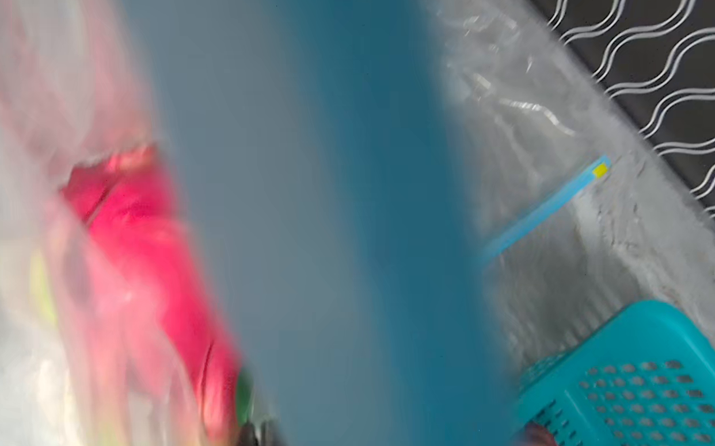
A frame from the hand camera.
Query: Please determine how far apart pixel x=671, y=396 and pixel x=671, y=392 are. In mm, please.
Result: Approximately 4 millimetres.
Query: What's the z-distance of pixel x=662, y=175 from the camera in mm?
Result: Approximately 527 millimetres.
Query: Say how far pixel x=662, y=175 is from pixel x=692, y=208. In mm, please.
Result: Approximately 49 millimetres.
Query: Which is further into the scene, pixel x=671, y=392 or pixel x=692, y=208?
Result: Pixel x=692, y=208.
